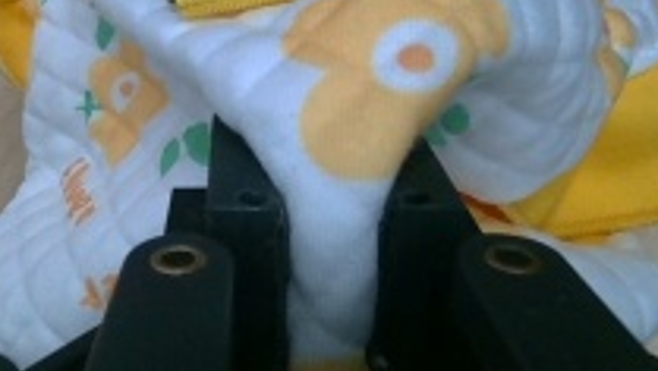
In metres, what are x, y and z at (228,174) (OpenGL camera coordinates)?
(-0.012, 0.001, -0.082)

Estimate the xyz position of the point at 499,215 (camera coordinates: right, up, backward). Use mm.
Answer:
(30, -5, -128)

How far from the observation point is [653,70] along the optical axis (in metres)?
0.137

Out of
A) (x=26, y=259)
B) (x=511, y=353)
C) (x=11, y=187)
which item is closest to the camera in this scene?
(x=511, y=353)

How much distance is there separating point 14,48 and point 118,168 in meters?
0.074

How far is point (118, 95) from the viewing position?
12.8 centimetres

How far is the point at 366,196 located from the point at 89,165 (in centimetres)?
7.0

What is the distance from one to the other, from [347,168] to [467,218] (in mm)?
15

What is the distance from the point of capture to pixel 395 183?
0.085m

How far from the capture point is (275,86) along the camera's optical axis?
83 mm

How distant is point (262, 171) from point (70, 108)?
0.241 ft

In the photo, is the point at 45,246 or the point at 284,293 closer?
the point at 284,293

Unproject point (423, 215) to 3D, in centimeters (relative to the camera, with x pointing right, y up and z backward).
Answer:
(1.0, -0.3, -8.0)

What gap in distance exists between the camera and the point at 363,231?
8.3 cm

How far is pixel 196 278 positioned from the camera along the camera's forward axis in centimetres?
6.9

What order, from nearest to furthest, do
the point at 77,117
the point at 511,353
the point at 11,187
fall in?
1. the point at 511,353
2. the point at 77,117
3. the point at 11,187

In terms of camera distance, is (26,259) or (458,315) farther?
(26,259)

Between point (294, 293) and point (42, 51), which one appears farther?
point (42, 51)

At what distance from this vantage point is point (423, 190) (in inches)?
3.30

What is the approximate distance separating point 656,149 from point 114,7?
0.104 m

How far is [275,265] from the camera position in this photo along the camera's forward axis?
3.11 inches

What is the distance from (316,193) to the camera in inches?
3.20

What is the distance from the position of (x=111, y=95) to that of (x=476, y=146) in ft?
0.230
